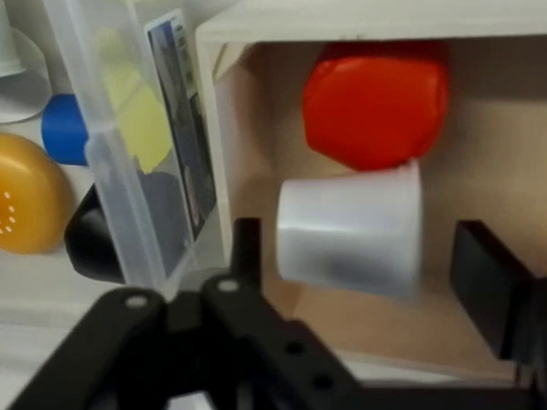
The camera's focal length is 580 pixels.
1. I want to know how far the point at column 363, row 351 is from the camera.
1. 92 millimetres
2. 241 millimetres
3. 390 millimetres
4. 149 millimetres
2. 241 millimetres
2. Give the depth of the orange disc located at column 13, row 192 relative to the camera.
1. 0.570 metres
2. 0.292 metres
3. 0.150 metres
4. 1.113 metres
2. 0.292 metres
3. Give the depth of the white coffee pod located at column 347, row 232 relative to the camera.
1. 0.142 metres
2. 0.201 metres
2. 0.201 metres
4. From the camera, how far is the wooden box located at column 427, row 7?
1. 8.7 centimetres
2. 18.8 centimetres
2. 18.8 centimetres
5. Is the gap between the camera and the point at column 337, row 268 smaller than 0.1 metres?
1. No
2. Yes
1. No
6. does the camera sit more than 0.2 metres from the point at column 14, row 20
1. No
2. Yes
2. Yes
